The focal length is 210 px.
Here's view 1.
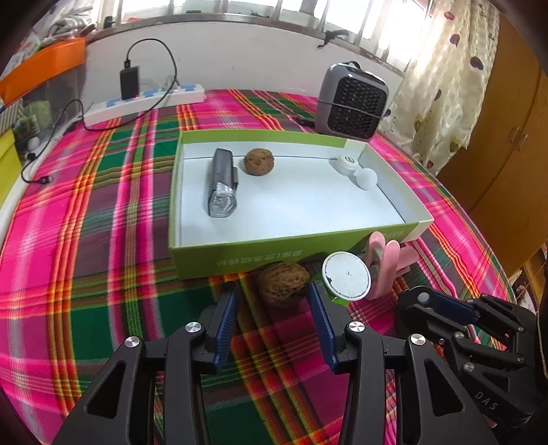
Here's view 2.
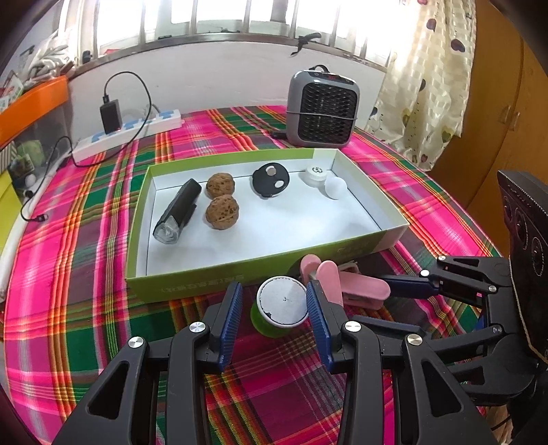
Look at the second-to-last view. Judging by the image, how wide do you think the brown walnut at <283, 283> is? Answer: The brown walnut at <283, 283> measures 3.0 centimetres across.
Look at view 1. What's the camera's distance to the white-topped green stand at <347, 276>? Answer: The white-topped green stand at <347, 276> sits 11.9 centimetres from the camera.
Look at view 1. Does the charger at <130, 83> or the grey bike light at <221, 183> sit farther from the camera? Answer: Of the charger at <130, 83> and the grey bike light at <221, 183>, the one farther from the camera is the charger.
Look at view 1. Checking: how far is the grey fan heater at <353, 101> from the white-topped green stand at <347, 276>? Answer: The 3D distance between the grey fan heater at <353, 101> and the white-topped green stand at <347, 276> comes to 28.4 centimetres.
